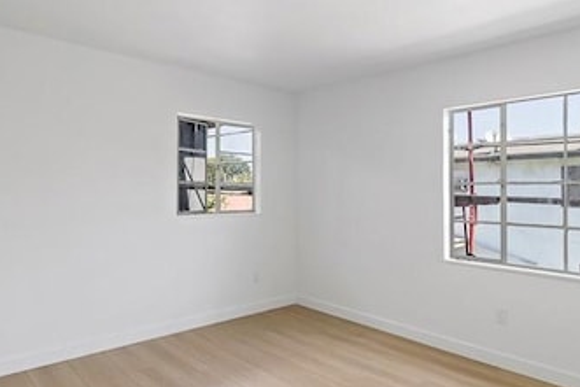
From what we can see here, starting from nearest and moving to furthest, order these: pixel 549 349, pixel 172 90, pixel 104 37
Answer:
pixel 549 349 → pixel 104 37 → pixel 172 90

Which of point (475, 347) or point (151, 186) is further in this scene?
point (151, 186)

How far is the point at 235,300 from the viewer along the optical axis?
4.66 metres

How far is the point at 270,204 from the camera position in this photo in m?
4.95

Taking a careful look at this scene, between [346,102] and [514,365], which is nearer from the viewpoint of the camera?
[514,365]

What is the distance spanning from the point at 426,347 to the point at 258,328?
5.42 feet

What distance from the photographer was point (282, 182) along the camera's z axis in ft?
16.6

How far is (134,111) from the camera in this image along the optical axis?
4.00 m

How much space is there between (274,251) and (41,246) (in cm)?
225

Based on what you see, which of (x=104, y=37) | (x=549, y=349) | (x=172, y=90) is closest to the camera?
(x=549, y=349)

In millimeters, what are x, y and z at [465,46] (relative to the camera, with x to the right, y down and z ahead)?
(1434, -1192, 3216)

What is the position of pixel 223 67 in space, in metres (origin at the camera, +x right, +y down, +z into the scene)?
(-0.60, -1.22, 4.17)

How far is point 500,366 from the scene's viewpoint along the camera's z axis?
10.2 feet

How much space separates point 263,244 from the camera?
192 inches

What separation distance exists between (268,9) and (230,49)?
0.94m

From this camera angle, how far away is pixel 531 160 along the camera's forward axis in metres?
3.06

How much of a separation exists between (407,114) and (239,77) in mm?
1822

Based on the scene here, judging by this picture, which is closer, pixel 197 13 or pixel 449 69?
pixel 197 13

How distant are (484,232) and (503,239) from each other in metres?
0.22

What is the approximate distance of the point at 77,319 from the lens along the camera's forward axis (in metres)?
3.75

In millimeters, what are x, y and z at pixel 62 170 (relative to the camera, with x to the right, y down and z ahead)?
(-1775, -188, 3668)

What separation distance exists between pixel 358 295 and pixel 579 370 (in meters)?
2.10

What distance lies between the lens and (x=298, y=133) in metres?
5.12
